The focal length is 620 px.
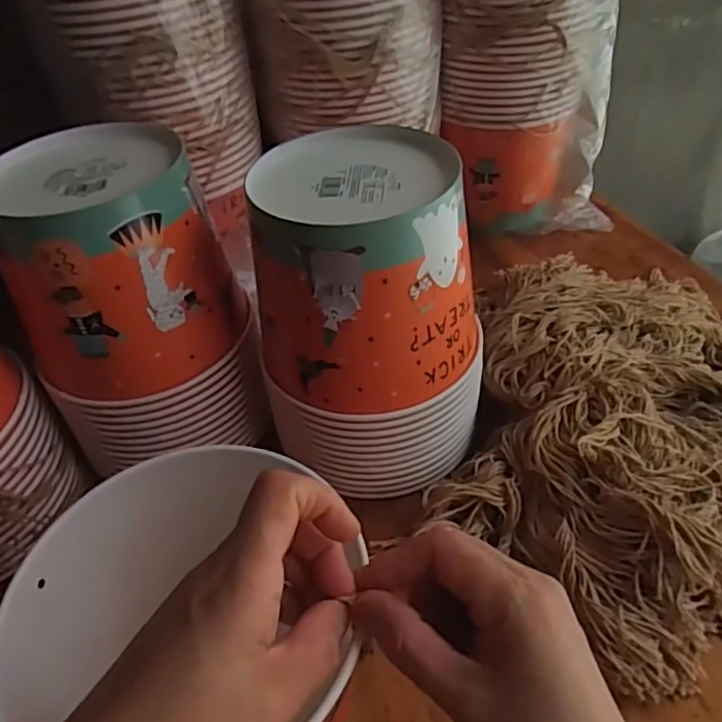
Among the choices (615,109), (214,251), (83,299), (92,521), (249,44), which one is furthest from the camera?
(615,109)

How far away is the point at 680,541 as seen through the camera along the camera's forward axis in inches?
13.84

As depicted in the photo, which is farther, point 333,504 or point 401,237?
point 401,237

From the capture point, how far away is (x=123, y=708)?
0.19 m

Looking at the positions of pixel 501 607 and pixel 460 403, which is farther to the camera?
pixel 460 403

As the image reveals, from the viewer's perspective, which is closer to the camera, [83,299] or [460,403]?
[83,299]

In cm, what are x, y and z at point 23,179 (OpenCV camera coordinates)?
(-20.9, -11.2, 38.3)

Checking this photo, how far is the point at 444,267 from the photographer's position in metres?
0.36

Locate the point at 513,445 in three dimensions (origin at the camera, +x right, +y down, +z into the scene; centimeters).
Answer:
(10.8, 6.0, 44.0)

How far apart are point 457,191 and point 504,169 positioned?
0.33 m

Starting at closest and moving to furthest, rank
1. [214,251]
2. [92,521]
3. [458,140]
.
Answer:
[92,521] < [214,251] < [458,140]

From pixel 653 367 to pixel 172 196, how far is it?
0.36 metres

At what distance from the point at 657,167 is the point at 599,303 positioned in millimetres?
760

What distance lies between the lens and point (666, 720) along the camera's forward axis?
345 millimetres

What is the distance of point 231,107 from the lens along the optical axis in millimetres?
516

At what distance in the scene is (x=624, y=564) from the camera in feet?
1.21

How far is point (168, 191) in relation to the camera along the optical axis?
37.7 centimetres

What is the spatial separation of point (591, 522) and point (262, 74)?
450 mm

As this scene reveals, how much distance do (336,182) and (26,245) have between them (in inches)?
7.20

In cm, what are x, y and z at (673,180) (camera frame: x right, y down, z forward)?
(57.7, -33.3, 114.3)

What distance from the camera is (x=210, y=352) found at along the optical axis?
1.414ft

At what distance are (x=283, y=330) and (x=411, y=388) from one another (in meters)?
0.09

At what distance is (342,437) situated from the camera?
1.381ft
